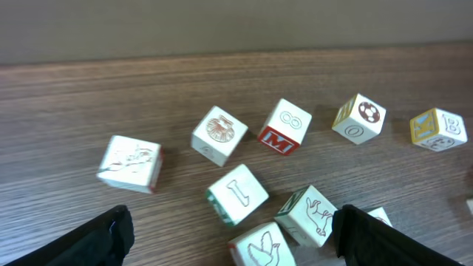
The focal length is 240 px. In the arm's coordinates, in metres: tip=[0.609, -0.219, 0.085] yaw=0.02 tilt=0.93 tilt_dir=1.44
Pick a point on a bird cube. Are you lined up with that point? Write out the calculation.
Bird cube: pixel (235, 194)
Spot straight below the gripper: (210, 233)
Error right in the image: about 0.012 m
Error up in the image: about 0.023 m
Image right, in the arm's axes = (cos(yaw), sin(yaw)) = (cos(0.02), sin(0.02)) = (1.000, 0.020)
Image up, in the arm's axes = (-sin(yaw), cos(yaw)) = (-0.020, 1.000)
Move = error right * image right + error up * image up = 0.012 * (1.000, 0.020) + 0.023 * (-0.020, 1.000) = (0.012, 0.023) m
New position = tip + move = (0.609, -0.219) + (0.012, 0.023) = (0.621, -0.196) m
Length of the move = sqrt(0.012^2 + 0.023^2) = 0.026 m
Lined up (within 0.02 m)? 0.026 >= 0.02, so no
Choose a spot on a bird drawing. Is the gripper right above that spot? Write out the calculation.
Bird drawing: pixel (264, 254)
Spot straight below the gripper: (210, 233)
Error right in the image: about 0.033 m
Error up in the image: about -0.014 m
Image right, in the arm's axes = (cos(yaw), sin(yaw)) = (cos(0.02), sin(0.02)) = (1.000, 0.020)
Image up, in the arm's axes = (-sin(yaw), cos(yaw)) = (-0.020, 1.000)
Move = error right * image right + error up * image up = 0.033 * (1.000, 0.020) + (-0.014) * (-0.020, 1.000) = (0.033, -0.013) m
New position = tip + move = (0.609, -0.219) + (0.033, -0.013) = (0.642, -0.232) m
Length of the move = sqrt(0.033^2 + (-0.013)^2) = 0.035 m
Lined up (within 0.02 m)? 0.035 >= 0.02, so no
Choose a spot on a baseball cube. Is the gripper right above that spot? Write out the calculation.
Baseball cube: pixel (437, 126)
Spot straight below the gripper: (210, 233)
Error right in the image: about 0.213 m
Error up in the image: about 0.098 m
Image right, in the arm's axes = (cos(yaw), sin(yaw)) = (cos(0.02), sin(0.02)) = (1.000, 0.020)
Image up, in the arm's axes = (-sin(yaw), cos(yaw)) = (-0.020, 1.000)
Move = error right * image right + error up * image up = 0.213 * (1.000, 0.020) + 0.098 * (-0.020, 1.000) = (0.211, 0.102) m
New position = tip + move = (0.609, -0.219) + (0.211, 0.102) = (0.820, -0.117) m
Length of the move = sqrt(0.211^2 + 0.102^2) = 0.234 m
Lined up (within 0.02 m)? 0.234 >= 0.02, so no
